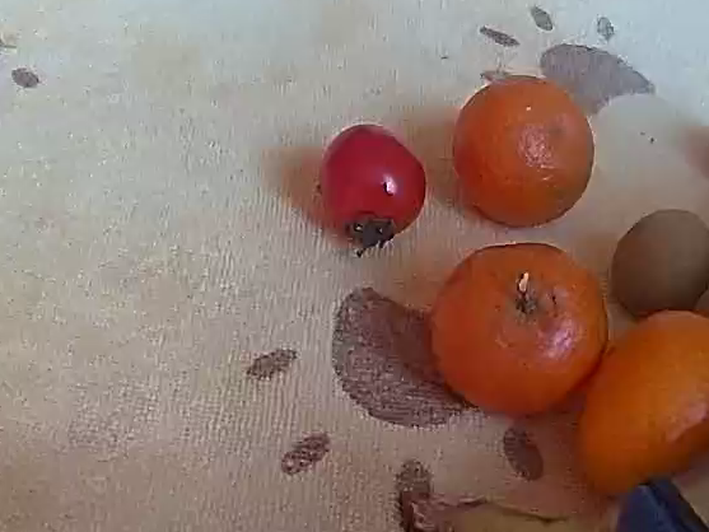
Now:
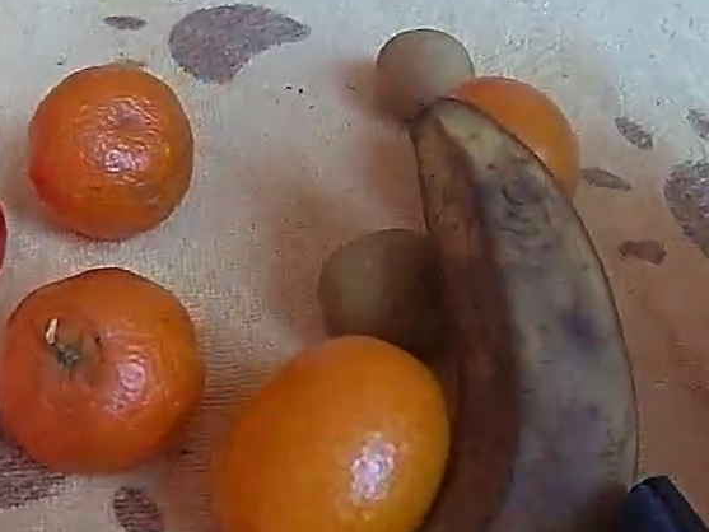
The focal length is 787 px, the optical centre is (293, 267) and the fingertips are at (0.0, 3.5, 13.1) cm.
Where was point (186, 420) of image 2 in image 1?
[585, 380]
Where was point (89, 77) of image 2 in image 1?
[525, 86]
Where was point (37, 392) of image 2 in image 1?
[493, 331]
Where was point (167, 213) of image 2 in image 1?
[561, 213]
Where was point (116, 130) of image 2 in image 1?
[550, 135]
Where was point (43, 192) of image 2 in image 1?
[465, 170]
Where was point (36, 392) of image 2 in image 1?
[492, 331]
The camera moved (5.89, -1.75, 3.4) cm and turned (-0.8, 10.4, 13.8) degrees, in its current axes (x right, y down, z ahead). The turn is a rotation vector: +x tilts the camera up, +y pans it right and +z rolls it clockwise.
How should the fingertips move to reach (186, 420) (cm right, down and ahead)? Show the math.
Same point in image 1: (585, 380)
Lens distortion: too large to triangulate
Depth by eye ~ 14.1 cm
Right of the camera = (x - centre x) * depth / focal length = (186 - 293) * 14.1 / 787 = -1.9 cm
Down from the camera = (y - centre y) * depth / focal length = (420 - 267) * 14.1 / 787 = 2.7 cm
From the fingertips = (right, down, depth) - fingertips = (-1.9, 2.7, 14.1) - (0.0, 3.5, 13.1) = (-1.9, -0.8, 1.0) cm
Between the fingers? maybe
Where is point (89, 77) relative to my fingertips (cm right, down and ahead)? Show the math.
Same point in image 1: (525, 86)
Lens distortion: too large to triangulate
Depth by eye ~ 17.4 cm
Right of the camera ~ -4.7 cm
Down from the camera ~ -4.4 cm
From the fingertips = (right, down, depth) - fingertips = (-4.7, -4.4, 17.4) - (0.0, 3.5, 13.1) = (-4.7, -7.9, 4.3) cm
Between the fingers? no
